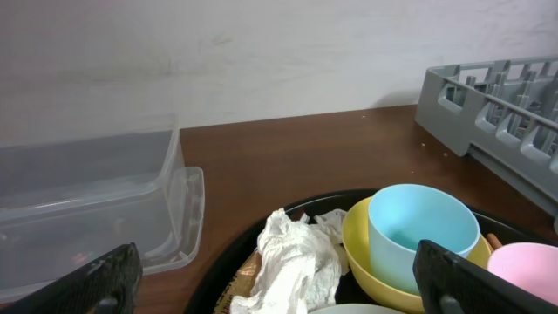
Q: Give me the depth of the spot at pixel column 469, row 38. Answer in inches. Say it as you would aloud.
A: twenty-three inches
Q: Depth of the spot at pixel column 27, row 85 from the viewer? Answer in inches. Say it as you would aloud.
A: twenty-one inches
Q: depth check: the spot at pixel column 172, row 192 beyond the spot at pixel column 534, row 281?
A: yes
